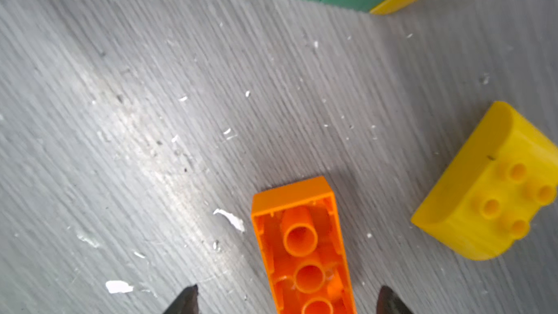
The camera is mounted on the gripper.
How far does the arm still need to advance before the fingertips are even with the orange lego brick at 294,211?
about 2.0 cm
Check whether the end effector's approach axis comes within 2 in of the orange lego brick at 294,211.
yes
